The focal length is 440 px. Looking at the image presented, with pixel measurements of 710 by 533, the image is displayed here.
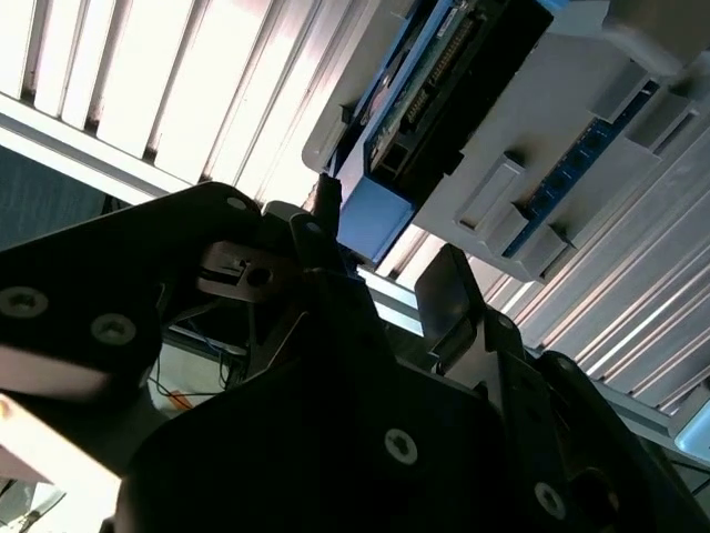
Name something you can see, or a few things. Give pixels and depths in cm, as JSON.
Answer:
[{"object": "disk", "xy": [417, 106], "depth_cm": 14.1}]

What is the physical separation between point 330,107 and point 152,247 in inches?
8.58

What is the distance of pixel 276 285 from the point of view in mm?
107

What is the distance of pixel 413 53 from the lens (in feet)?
0.56

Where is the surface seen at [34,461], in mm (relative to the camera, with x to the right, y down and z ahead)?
(-49, 30, 67)

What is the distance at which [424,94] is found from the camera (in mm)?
139

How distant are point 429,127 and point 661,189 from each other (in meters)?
0.26

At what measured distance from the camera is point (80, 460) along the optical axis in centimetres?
6.0

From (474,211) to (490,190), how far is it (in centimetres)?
1.8

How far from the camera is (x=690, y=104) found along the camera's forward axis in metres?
0.26

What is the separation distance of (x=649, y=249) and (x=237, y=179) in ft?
1.05

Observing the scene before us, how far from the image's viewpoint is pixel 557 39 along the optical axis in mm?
257

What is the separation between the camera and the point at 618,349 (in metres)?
0.40

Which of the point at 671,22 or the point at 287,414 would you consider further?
the point at 671,22

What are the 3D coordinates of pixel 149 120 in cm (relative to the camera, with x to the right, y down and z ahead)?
(-13.4, -9.4, 28.6)

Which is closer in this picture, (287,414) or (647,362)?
(287,414)

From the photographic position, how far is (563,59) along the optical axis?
0.860 feet

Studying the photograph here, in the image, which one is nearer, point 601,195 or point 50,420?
point 50,420
